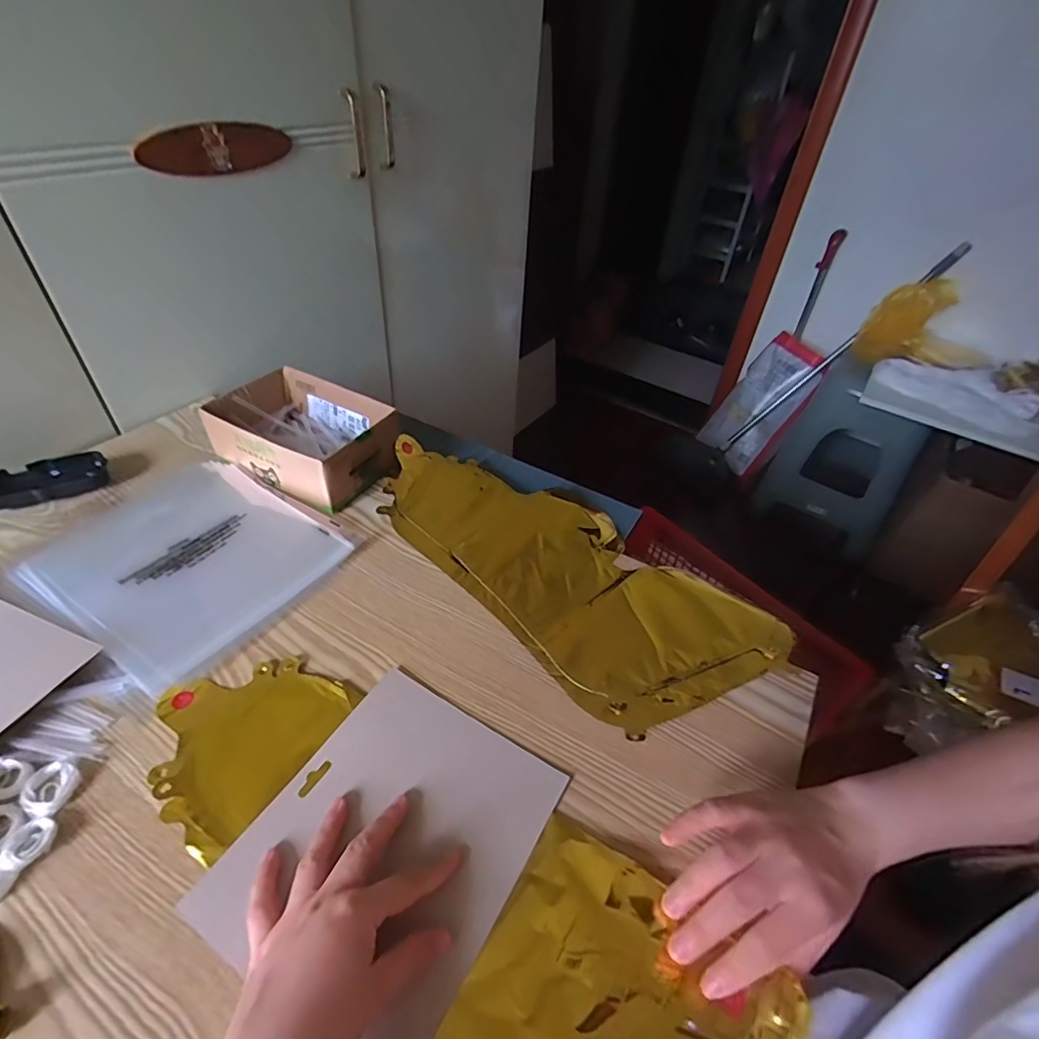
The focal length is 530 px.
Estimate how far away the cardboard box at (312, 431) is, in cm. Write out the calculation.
Edges: (209, 401), (392, 473)
Real size ~ 22.4 cm
Size in the image = sqrt((392 - 209)**2 + (473 - 401)**2) = 197 px
Distance from the camera = focal length * real size / size in the image = 530 * 22.4 / 197 = 60.3 cm
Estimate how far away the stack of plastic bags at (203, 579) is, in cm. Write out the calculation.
Edges: (11, 579), (352, 546)
Real size ~ 33.0 cm
Size in the image = sqrt((352 - 11)**2 + (579 - 546)**2) = 343 px
Distance from the camera = focal length * real size / size in the image = 530 * 33.0 / 343 = 51.0 cm
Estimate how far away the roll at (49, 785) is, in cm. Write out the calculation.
Edges: (25, 813), (74, 764)
Real size ~ 4.6 cm
Size in the image = sqrt((74 - 25)**2 + (813 - 764)**2) = 69 px
Distance from the camera = focal length * real size / size in the image = 530 * 4.6 / 69 = 35.3 cm
